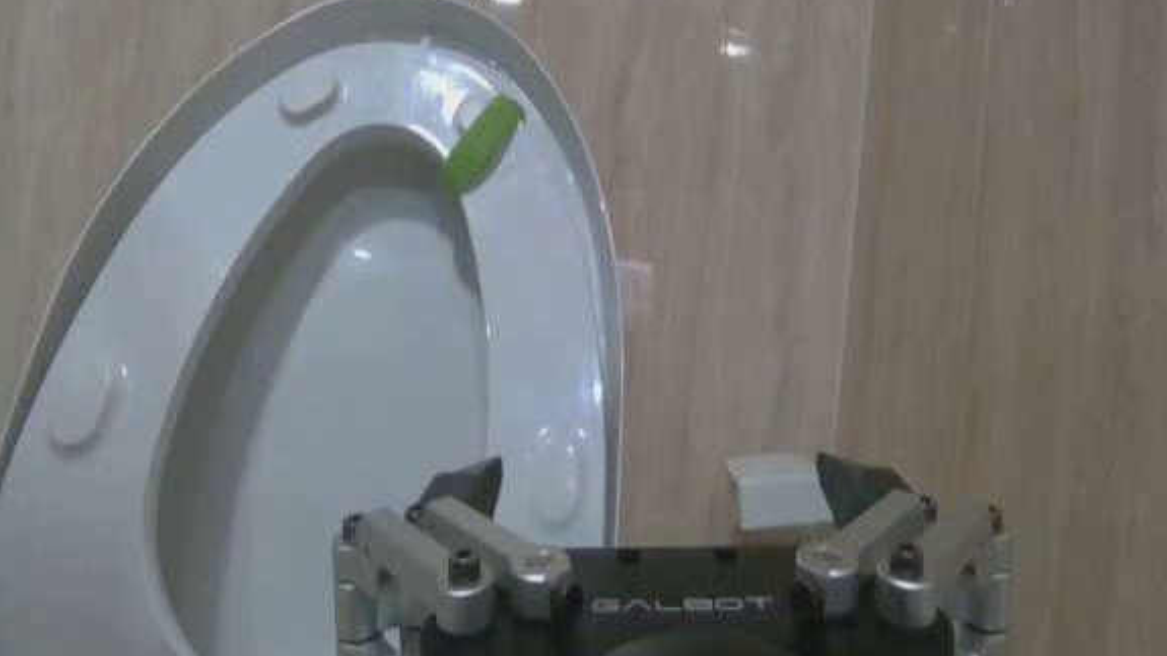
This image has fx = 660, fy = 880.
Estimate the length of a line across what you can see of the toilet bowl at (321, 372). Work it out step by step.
True size ≈ 37.4 cm
Edge pixels: (27, 372), (620, 372)
Size in the image = 620 - 27 = 593 px
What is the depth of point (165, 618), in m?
0.388
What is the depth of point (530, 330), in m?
0.447
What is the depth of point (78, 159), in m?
0.727
